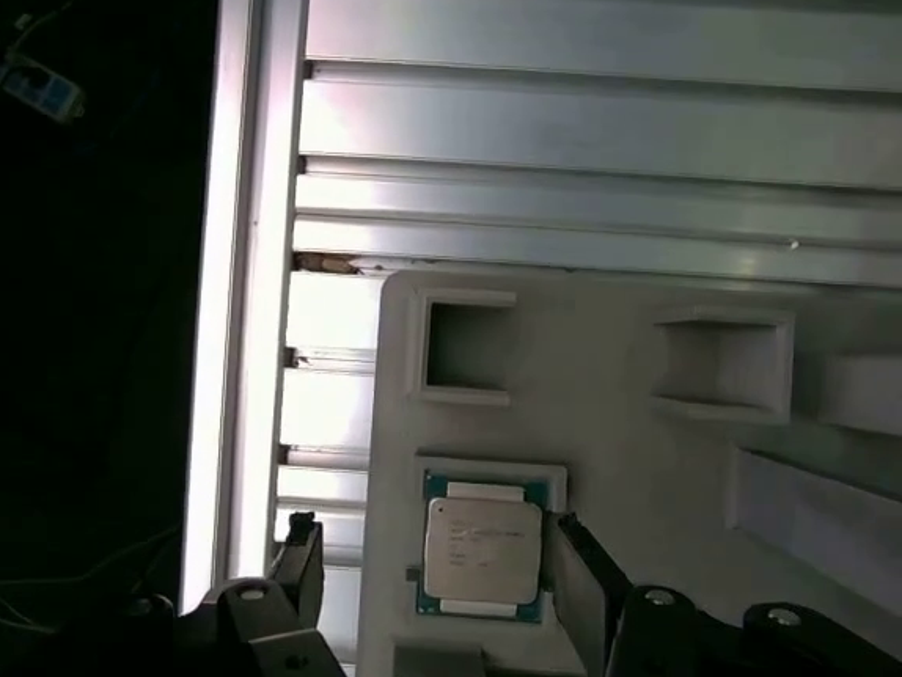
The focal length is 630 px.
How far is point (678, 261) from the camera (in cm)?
25.1
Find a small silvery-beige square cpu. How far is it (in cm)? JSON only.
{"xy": [484, 542], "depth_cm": 23.1}
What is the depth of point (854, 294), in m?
0.25
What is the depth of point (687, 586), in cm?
24.3
